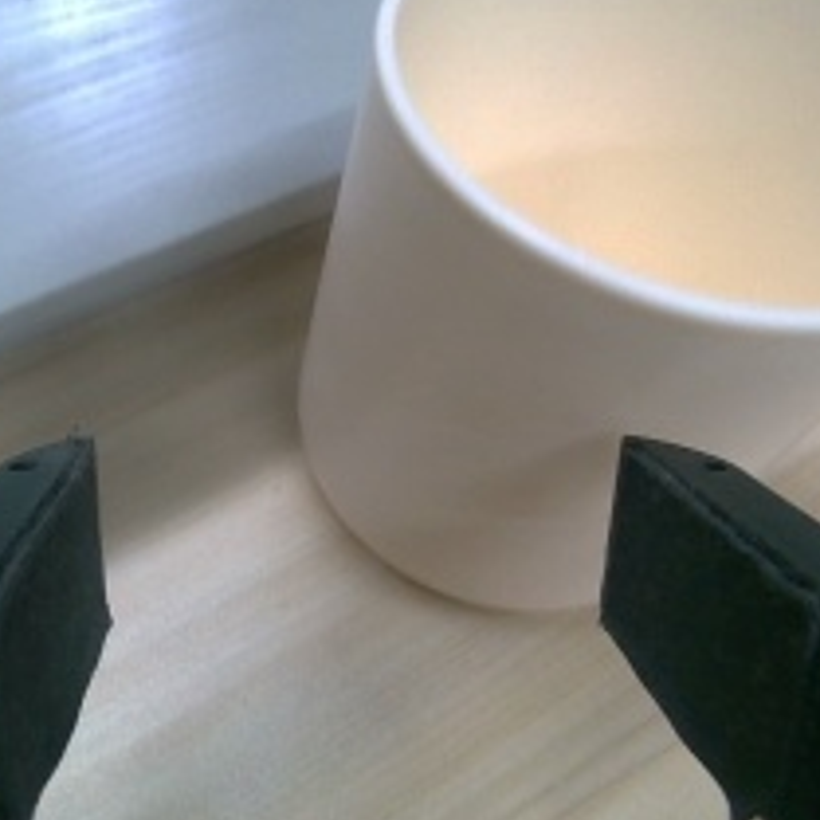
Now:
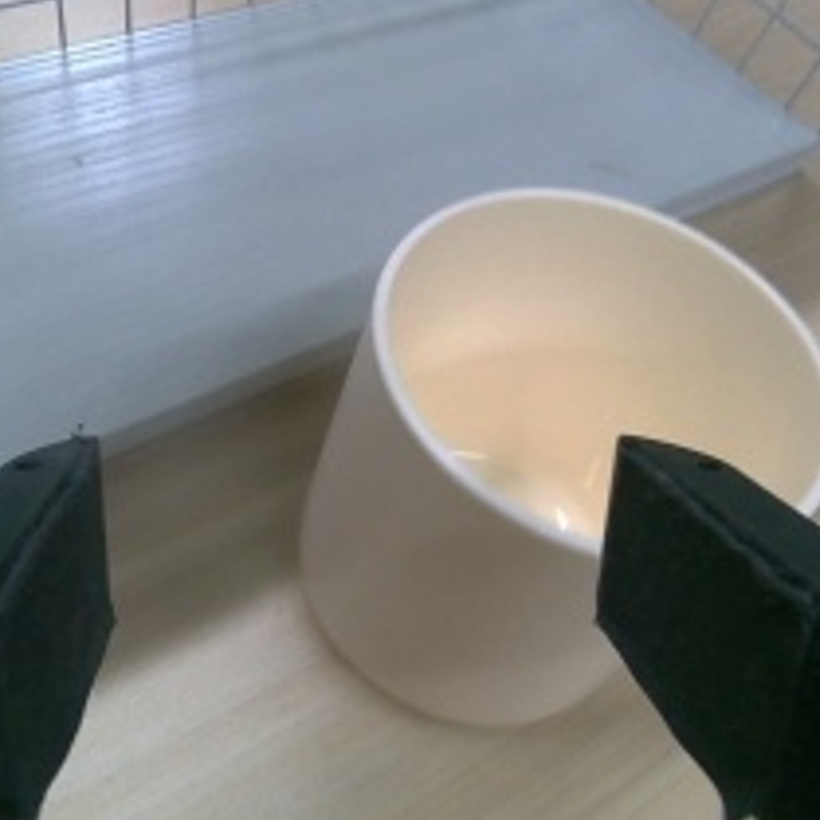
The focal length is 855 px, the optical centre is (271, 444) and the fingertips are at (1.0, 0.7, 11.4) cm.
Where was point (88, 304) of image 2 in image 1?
[39, 145]
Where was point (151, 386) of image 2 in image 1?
[117, 233]
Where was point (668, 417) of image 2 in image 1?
[773, 222]
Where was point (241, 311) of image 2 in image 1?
[225, 148]
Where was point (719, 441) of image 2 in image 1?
out of view
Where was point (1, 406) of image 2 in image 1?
out of view
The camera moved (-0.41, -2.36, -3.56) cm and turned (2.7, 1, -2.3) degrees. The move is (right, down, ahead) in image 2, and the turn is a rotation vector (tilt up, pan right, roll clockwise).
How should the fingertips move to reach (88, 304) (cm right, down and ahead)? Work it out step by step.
In image 1: (39, 145)
Lens distortion: small
Without the rotation = (39, 145) rotated by (-2.7, -1, 2.3) degrees = (38, 179)
Shift in y = 179 - 304 = -125 px
Pixels from centre = 179 - 444 = -265 px
Depth = (focal length * move down - pixels from centre * move ahead) / shift = (855 * (-2.36) - (-265) * (-3.56)) / (-125) = (-2017.8 - 943.4) / (-125) = -2961.2 / (-125) = 23.7 cm
Right of the camera = (x - centre x) * depth / focal length = (88 - 271) * 23.7 / 855 = -5.1 cm
Down from the camera = (y - centre y) * depth / focal length = (304 - 444) * 23.7 / 855 = -3.9 cm
From the fingertips = (right, down, depth) - fingertips = (-5.1, -3.9, 23.7) - (1.0, 0.7, 11.4) = (-6.1, -4.6, 12.3) cm
Between the fingers? no
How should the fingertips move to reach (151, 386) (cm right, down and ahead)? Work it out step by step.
In image 1: (117, 233)
Lens distortion: small
Without the rotation = (117, 233) rotated by (-2.7, -1, 2.3) degrees = (111, 268)
Shift in y = 268 - 386 = -118 px
Pixels from centre = 268 - 444 = -176 px
Depth = (focal length * move down - pixels from centre * move ahead) / shift = (855 * (-2.36) - (-176) * (-3.56)) / (-118) = (-2017.8 - 626.56) / (-118) = -2644.36 / (-118) = 22.4 cm
Right of the camera = (x - centre x) * depth / focal length = (151 - 271) * 22.4 / 855 = -3.1 cm
Down from the camera = (y - centre y) * depth / focal length = (386 - 444) * 22.4 / 855 = -1.5 cm
From the fingertips = (right, down, depth) - fingertips = (-3.1, -1.5, 22.4) - (1.0, 0.7, 11.4) = (-4.1, -2.2, 11.0) cm
Between the fingers? no
